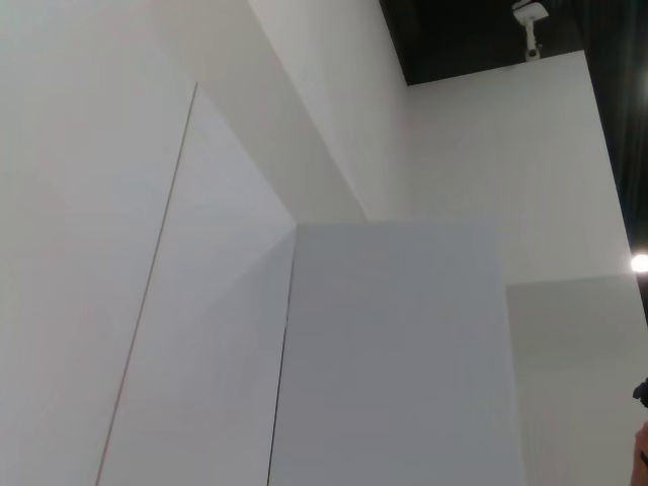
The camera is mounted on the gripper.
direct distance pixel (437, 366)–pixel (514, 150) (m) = 1.63
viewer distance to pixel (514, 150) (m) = 2.43
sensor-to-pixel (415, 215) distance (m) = 2.44
